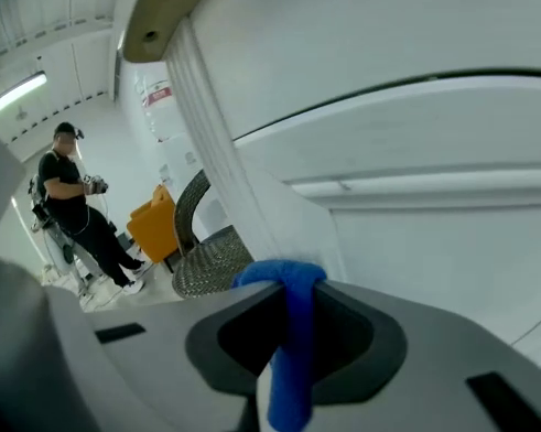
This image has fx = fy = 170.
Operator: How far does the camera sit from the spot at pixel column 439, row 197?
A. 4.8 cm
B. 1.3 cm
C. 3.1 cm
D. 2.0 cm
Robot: A
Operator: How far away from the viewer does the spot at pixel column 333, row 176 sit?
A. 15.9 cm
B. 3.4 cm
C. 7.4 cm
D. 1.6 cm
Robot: C
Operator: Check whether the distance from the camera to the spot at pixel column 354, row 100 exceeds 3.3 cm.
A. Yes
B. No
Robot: A
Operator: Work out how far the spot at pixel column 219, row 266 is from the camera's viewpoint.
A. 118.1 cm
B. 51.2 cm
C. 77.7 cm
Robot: B
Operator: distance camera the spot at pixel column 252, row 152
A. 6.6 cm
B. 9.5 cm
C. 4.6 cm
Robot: B
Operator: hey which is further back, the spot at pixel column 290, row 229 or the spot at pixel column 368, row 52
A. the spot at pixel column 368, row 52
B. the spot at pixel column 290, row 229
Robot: B
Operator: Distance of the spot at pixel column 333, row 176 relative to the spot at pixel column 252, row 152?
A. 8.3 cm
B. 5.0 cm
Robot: B
